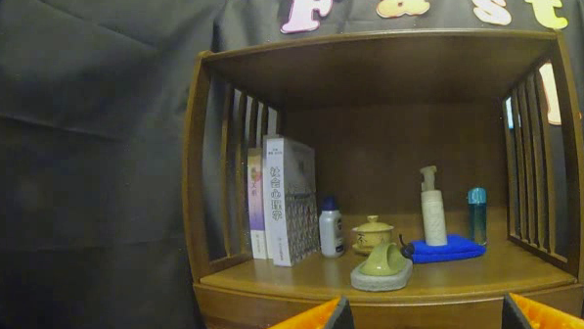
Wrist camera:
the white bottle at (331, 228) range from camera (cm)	57.6
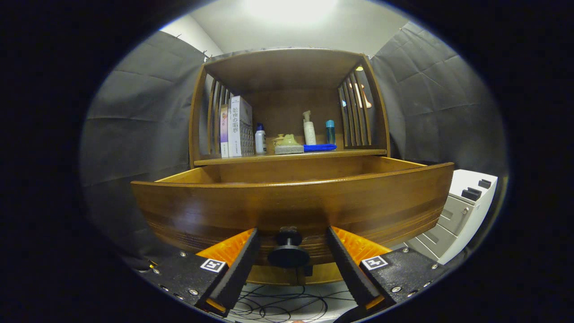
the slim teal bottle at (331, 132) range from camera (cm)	56.6
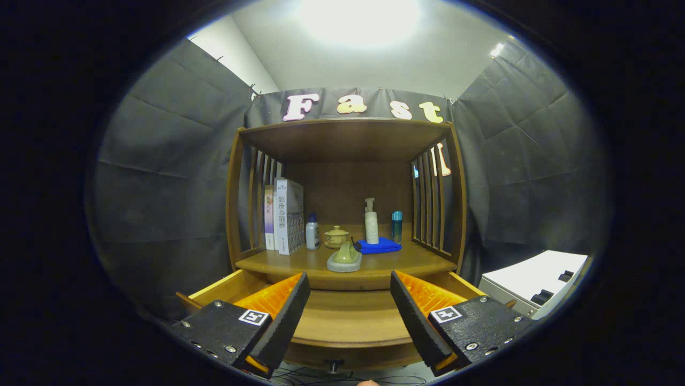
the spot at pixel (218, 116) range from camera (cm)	79.1
